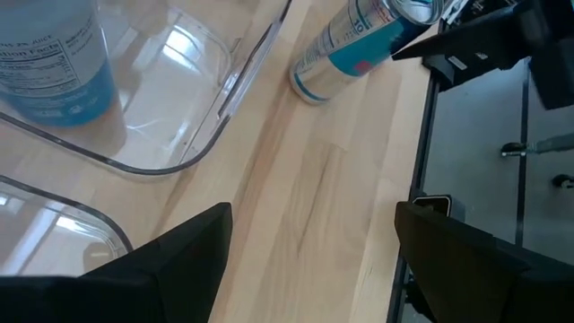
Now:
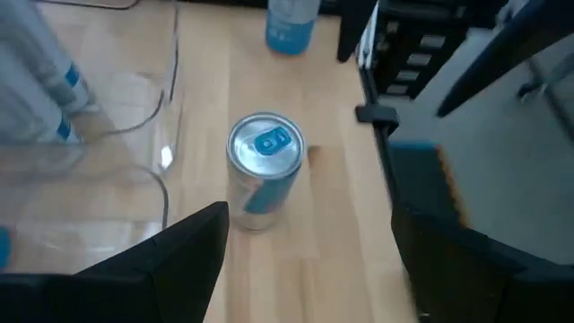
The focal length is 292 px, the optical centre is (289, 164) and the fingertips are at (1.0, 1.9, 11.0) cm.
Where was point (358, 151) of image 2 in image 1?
[411, 84]
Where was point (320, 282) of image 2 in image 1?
[340, 172]
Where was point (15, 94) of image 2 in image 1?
out of view
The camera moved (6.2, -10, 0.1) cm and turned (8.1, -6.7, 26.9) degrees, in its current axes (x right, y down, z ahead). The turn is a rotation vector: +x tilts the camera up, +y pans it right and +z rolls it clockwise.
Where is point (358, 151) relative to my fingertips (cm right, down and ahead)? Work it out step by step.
Same point in image 1: (411, 84)
Lens distortion: small
With the camera's turn undone = (411, 84) rotated by (-8.1, 6.7, -26.9) degrees = (404, 69)
Disparity in y = 69 - 151 = -82 px
Pixels from centre = 69 - 164 = -95 px
Depth = (focal length * move down - pixels from centre * move ahead) / disparity = (292 * (-10) - (-95) * 0.1) / (-82) = (-2920 - (-9.5)) / (-82) = -2910.5 / (-82) = 35.5 cm
Right of the camera = (x - centre x) * depth / focal length = (358 - 289) * 35.5 / 292 = 8.4 cm
Down from the camera = (y - centre y) * depth / focal length = (151 - 164) * 35.5 / 292 = -1.6 cm
From the fingertips = (right, down, depth) - fingertips = (8.4, -1.6, 35.5) - (1.0, 1.9, 11.0) = (7.4, -3.5, 24.5) cm
Is that point where the fingertips would close? no
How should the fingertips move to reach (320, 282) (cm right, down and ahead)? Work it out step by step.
Same point in image 1: (340, 172)
Lens distortion: small
With the camera's turn undone = (340, 172) rotated by (-8.1, 6.7, -26.9) degrees = (383, 180)
Disparity in y = 180 - 282 = -102 px
Pixels from centre = 180 - 164 = 16 px
Depth = (focal length * move down - pixels from centre * move ahead) / disparity = (292 * (-10) - 16 * 0.1) / (-102) = (-2920 - 1.6) / (-102) = -2921.6 / (-102) = 28.6 cm
Right of the camera = (x - centre x) * depth / focal length = (320 - 289) * 28.6 / 292 = 3.0 cm
Down from the camera = (y - centre y) * depth / focal length = (282 - 164) * 28.6 / 292 = 11.6 cm
From the fingertips = (right, down, depth) - fingertips = (3.0, 11.6, 28.6) - (1.0, 1.9, 11.0) = (2.0, 9.7, 17.6) cm
Is that point where the fingertips would close? no
